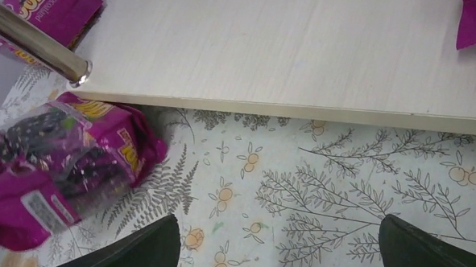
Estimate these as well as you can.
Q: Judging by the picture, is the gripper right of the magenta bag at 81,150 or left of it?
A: Right.
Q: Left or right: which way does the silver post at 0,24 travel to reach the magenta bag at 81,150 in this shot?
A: Right.
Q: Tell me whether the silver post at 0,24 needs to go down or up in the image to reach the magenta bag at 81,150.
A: Down.
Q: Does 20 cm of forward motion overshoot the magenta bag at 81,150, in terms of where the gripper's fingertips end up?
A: Yes.
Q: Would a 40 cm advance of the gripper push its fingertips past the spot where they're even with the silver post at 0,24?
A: Yes.
